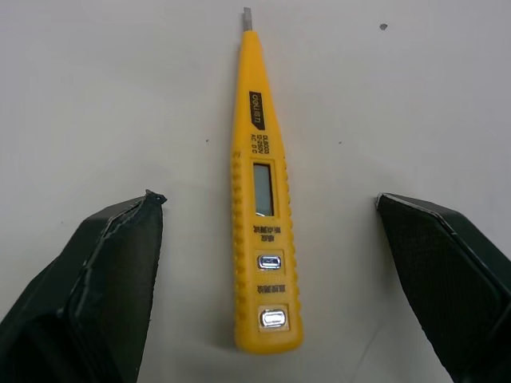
<question>At what distance from the camera does the yellow tester pen appear, in centimetres? Round it. Digits only.</question>
<answer>9</answer>
